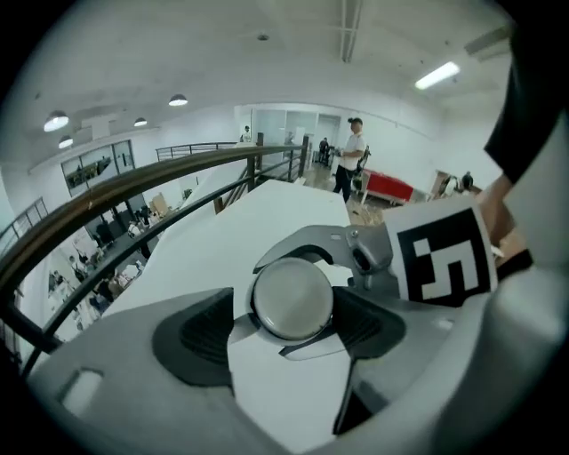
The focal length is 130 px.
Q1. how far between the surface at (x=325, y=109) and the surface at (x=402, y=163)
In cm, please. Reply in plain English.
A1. The direct distance between the surface at (x=325, y=109) and the surface at (x=402, y=163) works out to 303.2 cm.

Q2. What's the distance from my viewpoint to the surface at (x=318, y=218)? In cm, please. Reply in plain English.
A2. Relative to the camera, the surface at (x=318, y=218) sits at a depth of 64.3 cm.

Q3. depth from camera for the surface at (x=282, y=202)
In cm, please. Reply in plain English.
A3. The surface at (x=282, y=202) lies at roughly 73.9 cm from the camera.

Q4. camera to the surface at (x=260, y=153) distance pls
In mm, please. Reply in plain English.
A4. Looking through the camera, the surface at (x=260, y=153) is about 1018 mm away.

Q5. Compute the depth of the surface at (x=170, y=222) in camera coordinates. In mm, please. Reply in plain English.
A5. The camera sees the surface at (x=170, y=222) at a depth of 463 mm.

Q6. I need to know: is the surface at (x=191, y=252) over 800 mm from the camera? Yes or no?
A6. no

